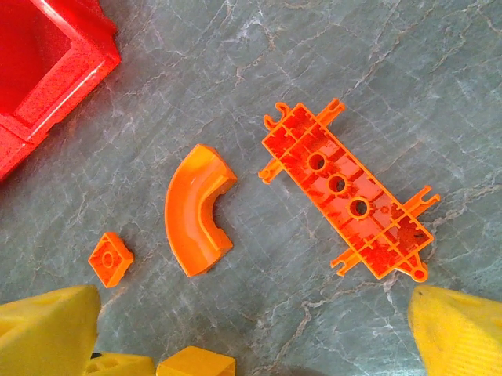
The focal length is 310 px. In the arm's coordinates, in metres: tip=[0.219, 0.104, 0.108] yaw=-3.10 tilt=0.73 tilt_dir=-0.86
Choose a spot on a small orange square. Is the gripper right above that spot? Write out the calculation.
Small orange square: at (110, 259)
Spot straight below the gripper: (336, 260)
Gap right in the picture ≈ -0.184 m
Gap up in the picture ≈ -0.009 m
Picture right, in the arm's axes = (cos(yaw), sin(yaw)) = (cos(-3.10), sin(-3.10)) = (-0.999, -0.042)
Picture up, in the arm's axes = (-sin(yaw), cos(yaw)) = (0.042, -0.999)
Move = gap right * picture right + gap up * picture up = -0.184 * (-0.999, -0.042) + (-0.009) * (0.042, -0.999) = (0.183, 0.017) m
Target = tip + move = (0.219, 0.104) + (0.183, 0.017) = (0.402, 0.121) m
Length of the move = sqrt(0.183^2 + 0.017^2) = 0.184 m
Lined up (within 0.02 m)? 0.184 >= 0.02, so no
